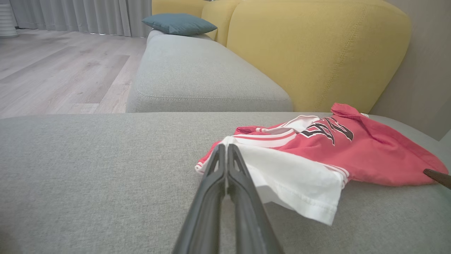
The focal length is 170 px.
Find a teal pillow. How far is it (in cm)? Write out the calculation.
Position in the image: (180, 24)
Edges: (147, 24), (213, 24)
Span in pixels = 213 − 147 = 66 px
Actual span ≈ 56.5 cm
Depth = focal length × actual span ÷ span in pixels = 170 × 56.5 ÷ 66 = 145.5 cm
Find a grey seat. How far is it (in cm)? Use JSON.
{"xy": [99, 177], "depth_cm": 18.3}
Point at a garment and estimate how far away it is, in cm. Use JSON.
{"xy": [312, 152], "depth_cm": 21.2}
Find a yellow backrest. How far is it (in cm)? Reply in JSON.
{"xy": [326, 45], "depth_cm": 53.7}
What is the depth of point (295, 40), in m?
0.664
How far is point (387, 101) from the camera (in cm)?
63.9
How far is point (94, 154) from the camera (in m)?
0.210
